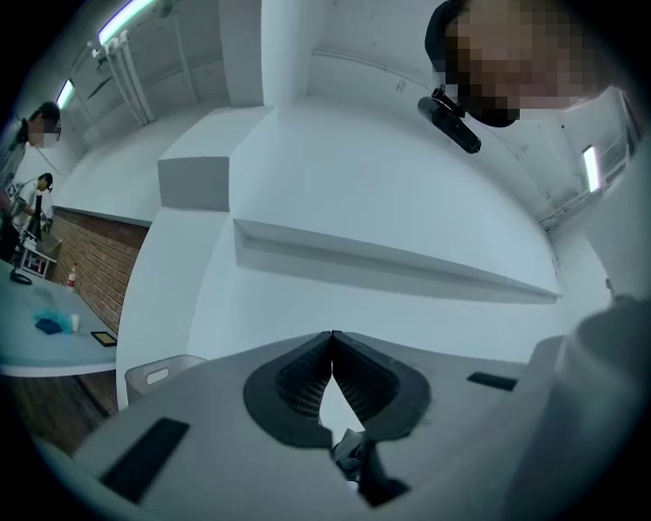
From the camera, how far is the surface at [274, 163]?
66.8 cm

How far off is the surface at [391, 169] from whoever took this picture?
80.0 cm

Given 4 cm, is the surface at [312, 341] nearer the camera than that?
No

The surface at [356, 148] is further than the surface at [203, 259] by how much?
39.6 cm

51 cm — is the surface at [376, 273] closer than that to the camera?
No

